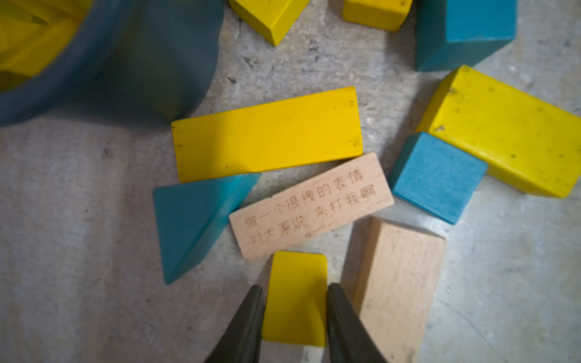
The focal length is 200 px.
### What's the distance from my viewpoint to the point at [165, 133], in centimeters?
~11.7 cm

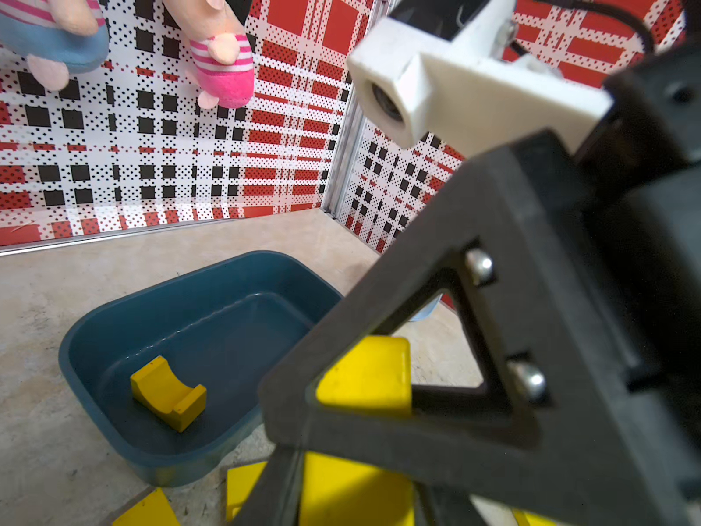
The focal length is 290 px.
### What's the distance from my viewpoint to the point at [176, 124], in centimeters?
~46.1 cm

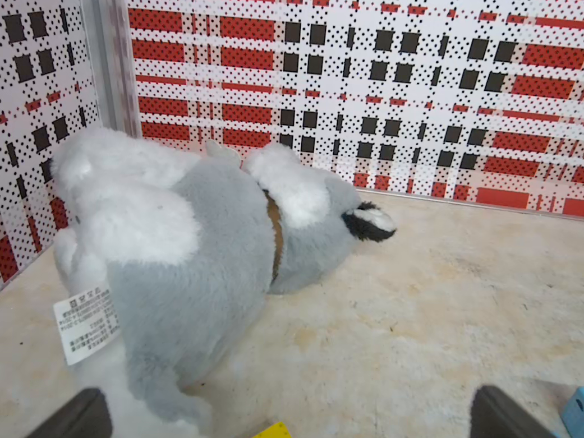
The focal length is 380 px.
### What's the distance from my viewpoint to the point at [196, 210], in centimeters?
~22.5 cm

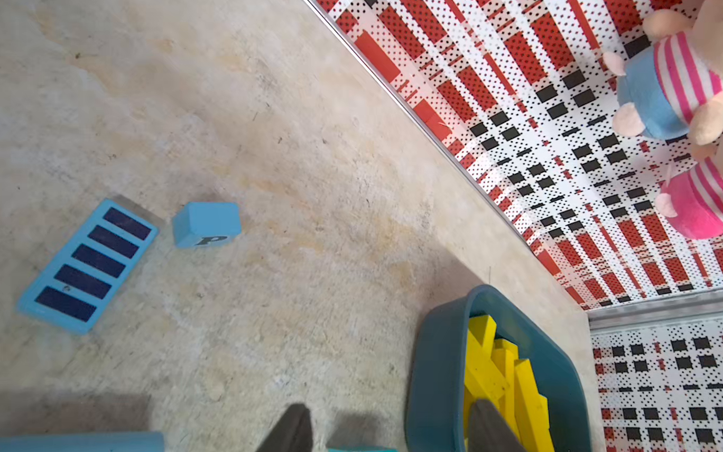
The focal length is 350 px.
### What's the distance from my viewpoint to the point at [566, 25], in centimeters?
~37.6 cm

